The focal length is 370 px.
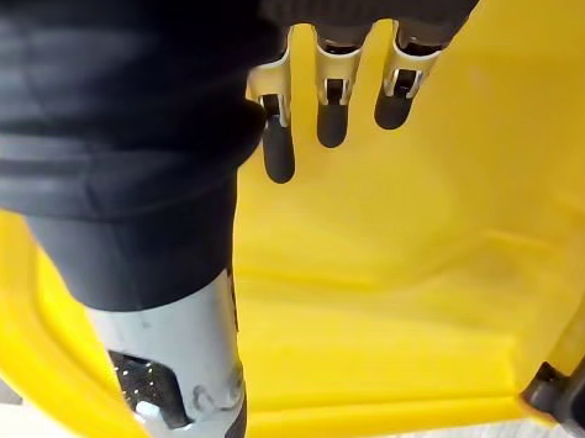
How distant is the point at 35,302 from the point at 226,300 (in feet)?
0.399

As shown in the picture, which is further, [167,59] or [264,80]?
[264,80]

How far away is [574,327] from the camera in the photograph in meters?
0.252

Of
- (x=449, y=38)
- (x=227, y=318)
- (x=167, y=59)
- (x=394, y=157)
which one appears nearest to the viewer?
(x=167, y=59)

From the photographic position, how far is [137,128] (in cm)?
4.5

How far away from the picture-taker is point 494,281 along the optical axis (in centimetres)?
24.7

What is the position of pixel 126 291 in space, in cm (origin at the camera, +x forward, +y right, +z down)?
(5.2, -2.4, 1.0)

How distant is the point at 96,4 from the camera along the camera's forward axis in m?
0.038

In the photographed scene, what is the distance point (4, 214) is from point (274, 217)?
0.375 ft

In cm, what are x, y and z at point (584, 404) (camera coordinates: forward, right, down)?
(25.1, 19.0, 12.1)

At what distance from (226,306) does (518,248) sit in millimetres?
239

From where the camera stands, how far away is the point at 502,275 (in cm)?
24.7

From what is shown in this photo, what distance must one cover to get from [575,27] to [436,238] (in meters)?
0.136

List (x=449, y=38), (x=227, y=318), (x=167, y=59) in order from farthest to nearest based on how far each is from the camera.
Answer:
(x=449, y=38), (x=227, y=318), (x=167, y=59)

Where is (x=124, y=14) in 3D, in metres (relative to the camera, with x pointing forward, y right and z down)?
(0.039, -0.018, -0.022)

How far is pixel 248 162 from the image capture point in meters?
0.172

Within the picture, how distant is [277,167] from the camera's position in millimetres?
159

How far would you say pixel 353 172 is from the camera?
0.649ft

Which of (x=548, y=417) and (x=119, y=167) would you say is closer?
(x=119, y=167)

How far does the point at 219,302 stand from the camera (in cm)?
6.2

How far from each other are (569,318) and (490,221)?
0.290ft

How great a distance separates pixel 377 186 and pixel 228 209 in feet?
0.517

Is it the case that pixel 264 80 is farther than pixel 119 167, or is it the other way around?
pixel 264 80
